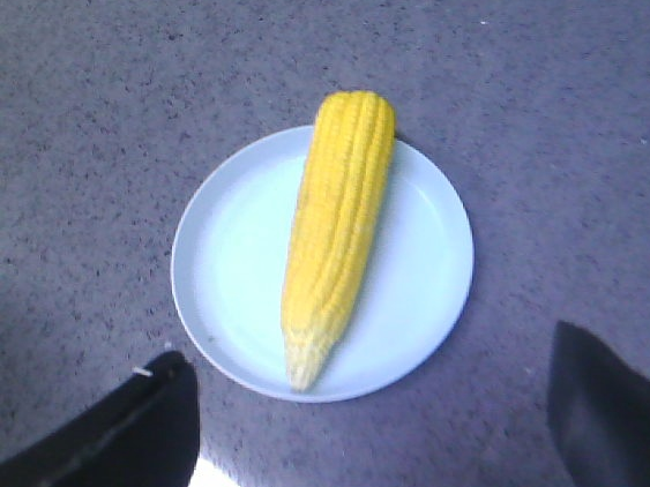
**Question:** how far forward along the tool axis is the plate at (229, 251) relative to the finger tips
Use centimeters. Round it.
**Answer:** Around 24 cm to go.

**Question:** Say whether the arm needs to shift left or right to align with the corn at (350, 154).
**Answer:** Easy: left.

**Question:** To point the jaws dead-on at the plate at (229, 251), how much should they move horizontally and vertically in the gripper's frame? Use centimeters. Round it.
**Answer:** Shift 9 cm left and 7 cm down.

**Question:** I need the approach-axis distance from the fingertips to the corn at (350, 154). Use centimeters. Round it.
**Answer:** The corn at (350, 154) is 22 cm ahead.

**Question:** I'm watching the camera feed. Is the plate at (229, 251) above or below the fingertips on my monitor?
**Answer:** In the picture, the plate at (229, 251) is above the fingertips.

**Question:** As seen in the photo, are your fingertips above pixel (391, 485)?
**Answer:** Yes.

